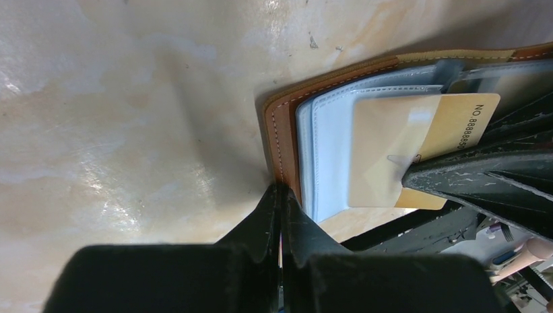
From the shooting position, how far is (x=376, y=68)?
0.11 m

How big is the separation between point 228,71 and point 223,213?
0.08m

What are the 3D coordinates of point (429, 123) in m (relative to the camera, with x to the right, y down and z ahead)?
(0.067, -0.014, 0.125)

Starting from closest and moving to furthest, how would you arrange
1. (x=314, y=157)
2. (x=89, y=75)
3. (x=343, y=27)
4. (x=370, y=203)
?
1. (x=89, y=75)
2. (x=343, y=27)
3. (x=314, y=157)
4. (x=370, y=203)

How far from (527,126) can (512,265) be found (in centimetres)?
77.4

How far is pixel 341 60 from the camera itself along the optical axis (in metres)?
0.11

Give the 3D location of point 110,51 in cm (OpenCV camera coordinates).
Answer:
(-4.4, -2.8, 7.7)

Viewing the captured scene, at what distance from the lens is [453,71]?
11.5 cm

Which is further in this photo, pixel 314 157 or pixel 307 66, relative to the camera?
pixel 314 157

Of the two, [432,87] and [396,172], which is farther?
[396,172]

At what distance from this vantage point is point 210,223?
0.15 meters

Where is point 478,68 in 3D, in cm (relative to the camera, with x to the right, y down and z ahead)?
(8.1, -3.5, 11.5)

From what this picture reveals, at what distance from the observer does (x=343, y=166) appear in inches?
5.59

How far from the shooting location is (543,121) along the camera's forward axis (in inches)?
4.54

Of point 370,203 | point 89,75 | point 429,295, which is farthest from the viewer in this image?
point 370,203

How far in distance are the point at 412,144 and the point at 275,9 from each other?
0.09m

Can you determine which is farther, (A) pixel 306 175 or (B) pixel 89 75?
(A) pixel 306 175

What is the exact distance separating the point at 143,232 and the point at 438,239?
0.33 meters

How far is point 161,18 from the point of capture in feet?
0.25

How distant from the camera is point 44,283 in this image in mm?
131

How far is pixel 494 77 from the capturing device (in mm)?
114

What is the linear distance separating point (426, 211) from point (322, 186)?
190mm
